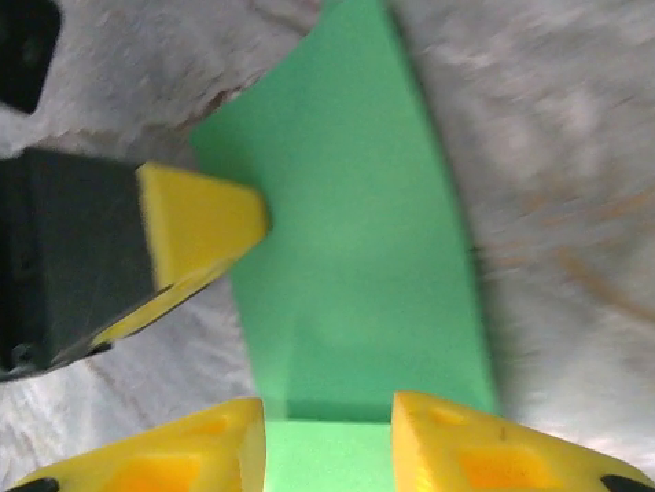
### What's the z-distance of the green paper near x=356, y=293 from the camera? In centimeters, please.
14.8 centimeters

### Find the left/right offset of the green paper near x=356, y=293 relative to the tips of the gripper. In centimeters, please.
right 0.8 centimeters

